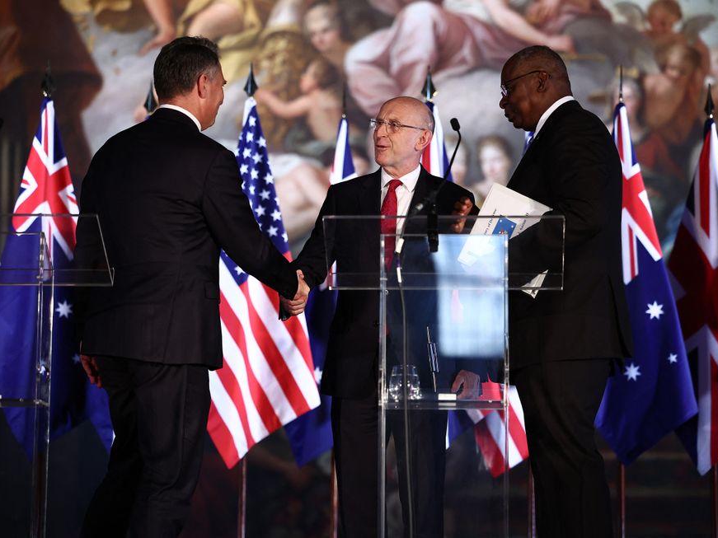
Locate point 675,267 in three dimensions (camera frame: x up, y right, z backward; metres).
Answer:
(0.01, 1.61, -9.61)

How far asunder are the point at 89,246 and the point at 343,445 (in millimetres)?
1347

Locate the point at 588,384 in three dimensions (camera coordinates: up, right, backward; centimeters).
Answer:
(-37, 73, -599)

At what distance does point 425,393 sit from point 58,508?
6.08 m

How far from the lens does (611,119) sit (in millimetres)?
11136

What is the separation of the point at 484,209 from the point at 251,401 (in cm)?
403

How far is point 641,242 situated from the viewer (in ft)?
30.9

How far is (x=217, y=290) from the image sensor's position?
6258 millimetres

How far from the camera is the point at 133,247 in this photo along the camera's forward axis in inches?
241

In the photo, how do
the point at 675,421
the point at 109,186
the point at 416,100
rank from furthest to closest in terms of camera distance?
1. the point at 675,421
2. the point at 416,100
3. the point at 109,186

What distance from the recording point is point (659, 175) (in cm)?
1120

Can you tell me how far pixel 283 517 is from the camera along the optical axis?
36.2ft

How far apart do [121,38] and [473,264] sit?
666cm

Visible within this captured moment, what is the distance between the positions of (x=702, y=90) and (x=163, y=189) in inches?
229

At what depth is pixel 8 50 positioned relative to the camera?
11.5 meters

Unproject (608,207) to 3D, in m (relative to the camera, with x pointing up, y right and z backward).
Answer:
(0.20, 0.81, -6.10)

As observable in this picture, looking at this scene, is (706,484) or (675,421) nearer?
(675,421)

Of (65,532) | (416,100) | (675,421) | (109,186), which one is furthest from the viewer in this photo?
(65,532)

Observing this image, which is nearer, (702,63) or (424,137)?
(424,137)

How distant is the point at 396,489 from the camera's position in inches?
208

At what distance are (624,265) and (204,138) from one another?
365 cm

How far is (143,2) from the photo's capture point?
1161 centimetres

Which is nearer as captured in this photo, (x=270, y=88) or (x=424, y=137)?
(x=424, y=137)
